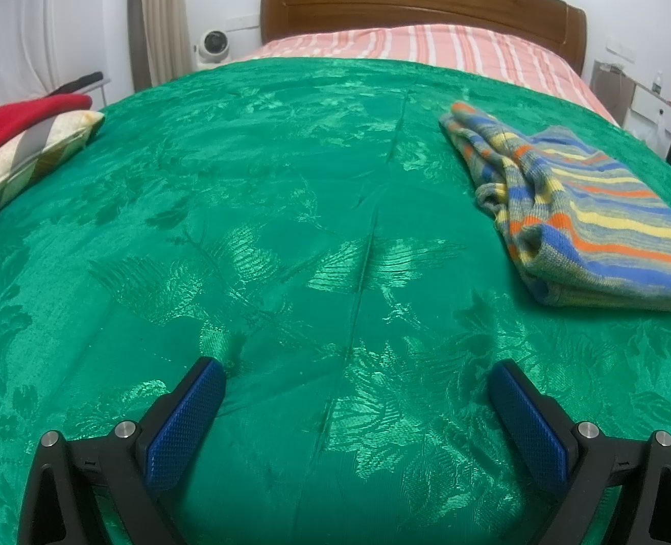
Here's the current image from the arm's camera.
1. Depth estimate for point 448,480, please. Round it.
0.07 m.
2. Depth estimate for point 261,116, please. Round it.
0.28 m.
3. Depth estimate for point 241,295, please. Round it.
0.12 m.
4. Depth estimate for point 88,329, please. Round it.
0.10 m.
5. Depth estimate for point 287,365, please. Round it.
0.10 m.
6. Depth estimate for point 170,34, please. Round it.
1.32 m.
